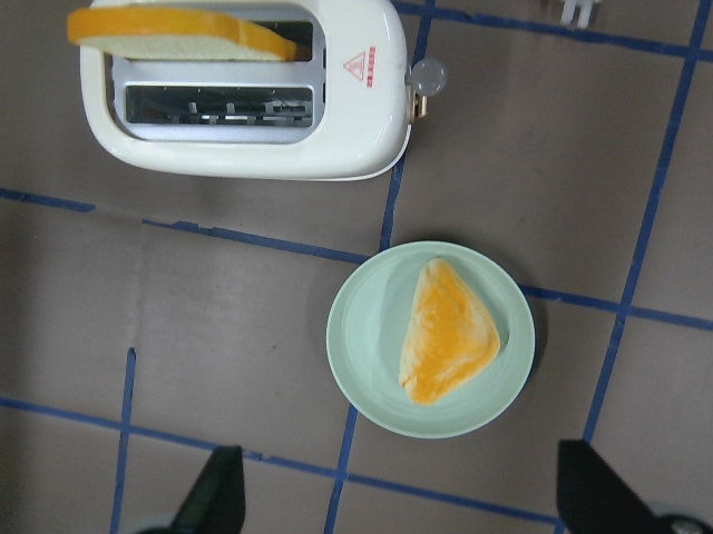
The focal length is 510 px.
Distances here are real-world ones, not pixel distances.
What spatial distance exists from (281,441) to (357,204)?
10.54 inches

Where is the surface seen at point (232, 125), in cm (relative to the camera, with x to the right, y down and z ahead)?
(-9.0, -9.5, 35.3)

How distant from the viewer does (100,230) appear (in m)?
0.53

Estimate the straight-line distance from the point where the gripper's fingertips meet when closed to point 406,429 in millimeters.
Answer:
374

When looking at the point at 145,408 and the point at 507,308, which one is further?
the point at 145,408

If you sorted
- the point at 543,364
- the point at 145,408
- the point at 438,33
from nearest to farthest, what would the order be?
the point at 438,33, the point at 543,364, the point at 145,408

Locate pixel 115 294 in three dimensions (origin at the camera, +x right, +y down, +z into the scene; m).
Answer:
(-0.262, 0.033, 0.544)

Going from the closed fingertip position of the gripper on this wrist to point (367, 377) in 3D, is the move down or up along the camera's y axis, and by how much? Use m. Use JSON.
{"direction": "down", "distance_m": 0.056}

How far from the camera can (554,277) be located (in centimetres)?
49.7

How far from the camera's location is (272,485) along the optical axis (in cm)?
56.4

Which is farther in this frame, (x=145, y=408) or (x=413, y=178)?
(x=145, y=408)

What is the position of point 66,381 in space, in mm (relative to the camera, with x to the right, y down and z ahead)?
(-328, 130, 567)

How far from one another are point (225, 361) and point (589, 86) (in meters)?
0.45

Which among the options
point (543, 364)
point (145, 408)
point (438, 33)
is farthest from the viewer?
point (145, 408)

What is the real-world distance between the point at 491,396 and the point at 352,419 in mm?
146

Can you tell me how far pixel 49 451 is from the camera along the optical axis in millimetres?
585

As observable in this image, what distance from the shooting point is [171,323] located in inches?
21.38

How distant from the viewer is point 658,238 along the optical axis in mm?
481

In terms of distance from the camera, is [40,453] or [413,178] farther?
[40,453]

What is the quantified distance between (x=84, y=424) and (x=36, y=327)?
120 millimetres

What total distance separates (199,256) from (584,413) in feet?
1.38

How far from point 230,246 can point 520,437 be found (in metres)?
0.36

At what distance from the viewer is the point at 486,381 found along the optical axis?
51.0 cm

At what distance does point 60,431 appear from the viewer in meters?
0.58

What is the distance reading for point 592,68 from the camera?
46.1cm

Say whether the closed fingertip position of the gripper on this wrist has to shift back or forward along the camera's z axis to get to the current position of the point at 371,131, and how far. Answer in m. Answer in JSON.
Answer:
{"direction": "forward", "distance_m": 0.176}

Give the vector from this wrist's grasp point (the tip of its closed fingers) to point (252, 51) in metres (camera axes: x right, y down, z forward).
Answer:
(-0.077, -0.187, 0.148)
